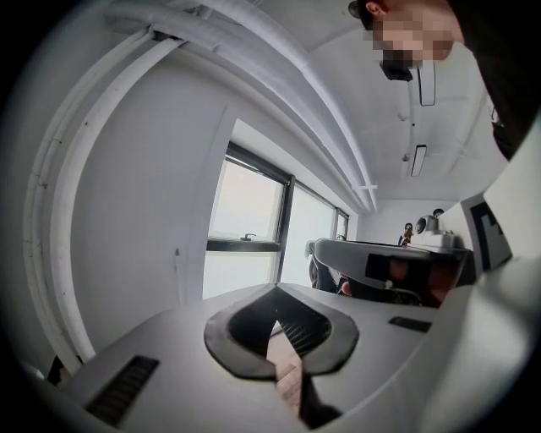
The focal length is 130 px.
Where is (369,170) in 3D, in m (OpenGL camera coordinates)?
(1.305, 0.623, -1.394)

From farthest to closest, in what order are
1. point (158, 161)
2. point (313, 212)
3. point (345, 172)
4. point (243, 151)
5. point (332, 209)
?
point (332, 209)
point (313, 212)
point (345, 172)
point (243, 151)
point (158, 161)

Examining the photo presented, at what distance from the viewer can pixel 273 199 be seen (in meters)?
1.454

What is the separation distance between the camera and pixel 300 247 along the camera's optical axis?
180.9 centimetres

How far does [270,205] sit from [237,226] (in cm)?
45.4

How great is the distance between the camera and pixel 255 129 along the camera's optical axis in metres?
0.842

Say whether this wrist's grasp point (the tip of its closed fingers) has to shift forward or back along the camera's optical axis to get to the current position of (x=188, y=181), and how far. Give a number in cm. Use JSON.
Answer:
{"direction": "forward", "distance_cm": 47.1}

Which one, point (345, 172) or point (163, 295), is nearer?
point (163, 295)

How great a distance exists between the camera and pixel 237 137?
0.951 m

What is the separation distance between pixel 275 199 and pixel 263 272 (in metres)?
0.864

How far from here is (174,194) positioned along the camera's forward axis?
1.774 feet

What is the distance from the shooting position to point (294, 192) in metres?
1.677

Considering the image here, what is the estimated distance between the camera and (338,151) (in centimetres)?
116.0

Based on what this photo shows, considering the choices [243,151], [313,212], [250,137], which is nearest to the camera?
[250,137]

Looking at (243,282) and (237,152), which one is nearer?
(237,152)

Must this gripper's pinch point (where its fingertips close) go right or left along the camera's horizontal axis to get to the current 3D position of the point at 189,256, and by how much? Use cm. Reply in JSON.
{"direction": "left", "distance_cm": 44.3}

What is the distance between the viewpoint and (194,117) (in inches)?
21.78

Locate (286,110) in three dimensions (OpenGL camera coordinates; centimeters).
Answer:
(11.7, 86.0, -84.5)

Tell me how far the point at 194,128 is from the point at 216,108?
21.6 cm

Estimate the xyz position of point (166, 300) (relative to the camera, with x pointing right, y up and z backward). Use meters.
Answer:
(-0.566, -0.453, -0.500)

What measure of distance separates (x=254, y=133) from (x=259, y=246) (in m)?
1.033

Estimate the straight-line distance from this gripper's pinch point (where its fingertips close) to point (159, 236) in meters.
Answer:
0.675

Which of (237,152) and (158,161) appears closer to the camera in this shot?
(158,161)

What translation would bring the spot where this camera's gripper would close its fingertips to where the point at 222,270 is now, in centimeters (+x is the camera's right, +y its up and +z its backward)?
(-45.3, -43.1, -96.4)

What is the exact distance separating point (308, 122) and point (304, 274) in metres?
2.004

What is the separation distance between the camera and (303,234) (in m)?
1.866

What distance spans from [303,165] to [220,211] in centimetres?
93.7
